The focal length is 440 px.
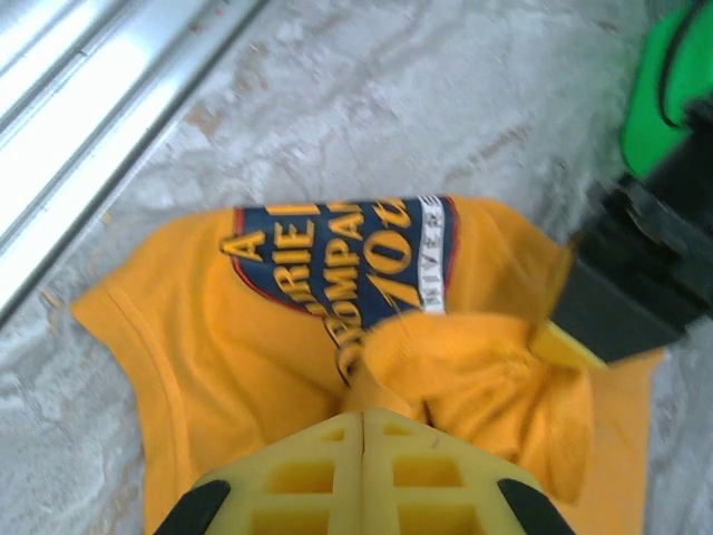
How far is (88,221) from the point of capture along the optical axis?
20.8 centimetres

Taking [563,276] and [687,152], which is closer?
[687,152]

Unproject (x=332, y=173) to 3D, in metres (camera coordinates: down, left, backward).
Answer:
(-0.061, 0.016, -0.279)

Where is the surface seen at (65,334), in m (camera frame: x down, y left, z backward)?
(0.031, 0.136, -0.201)

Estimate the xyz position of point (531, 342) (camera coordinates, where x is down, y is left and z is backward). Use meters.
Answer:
(0.039, -0.091, -0.227)

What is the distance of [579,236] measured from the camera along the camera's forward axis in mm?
203

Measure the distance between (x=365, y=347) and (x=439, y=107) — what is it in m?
0.22

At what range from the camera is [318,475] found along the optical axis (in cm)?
7.2

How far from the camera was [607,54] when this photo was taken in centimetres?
46.1

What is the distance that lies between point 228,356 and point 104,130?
0.415ft

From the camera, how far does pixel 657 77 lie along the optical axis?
45.1 centimetres

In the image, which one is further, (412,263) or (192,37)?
(412,263)

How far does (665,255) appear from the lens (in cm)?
17.4

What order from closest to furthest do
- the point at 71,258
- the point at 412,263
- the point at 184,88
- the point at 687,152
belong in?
the point at 687,152
the point at 71,258
the point at 184,88
the point at 412,263

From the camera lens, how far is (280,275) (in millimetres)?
251

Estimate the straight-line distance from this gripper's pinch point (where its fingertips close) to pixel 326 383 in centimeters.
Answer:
13.1

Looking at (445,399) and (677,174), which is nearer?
(677,174)

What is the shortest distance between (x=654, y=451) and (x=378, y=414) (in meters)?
0.53

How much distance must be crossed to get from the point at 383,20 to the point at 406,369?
9.68 inches

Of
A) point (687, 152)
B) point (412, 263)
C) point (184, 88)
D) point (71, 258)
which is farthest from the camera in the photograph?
point (412, 263)

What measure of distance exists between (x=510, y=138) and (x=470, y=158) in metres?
0.06

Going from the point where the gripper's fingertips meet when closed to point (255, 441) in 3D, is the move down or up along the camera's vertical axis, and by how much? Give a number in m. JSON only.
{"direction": "down", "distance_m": 0.048}

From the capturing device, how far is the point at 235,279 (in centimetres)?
23.0

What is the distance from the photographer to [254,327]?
0.735 feet

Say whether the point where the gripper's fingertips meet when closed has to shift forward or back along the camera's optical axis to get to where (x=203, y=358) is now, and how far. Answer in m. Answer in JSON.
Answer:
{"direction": "forward", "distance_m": 0.115}

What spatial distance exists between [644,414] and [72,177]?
542mm

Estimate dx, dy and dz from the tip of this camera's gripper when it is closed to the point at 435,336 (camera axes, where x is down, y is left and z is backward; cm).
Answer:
(-0.2, -3.7, -12.1)
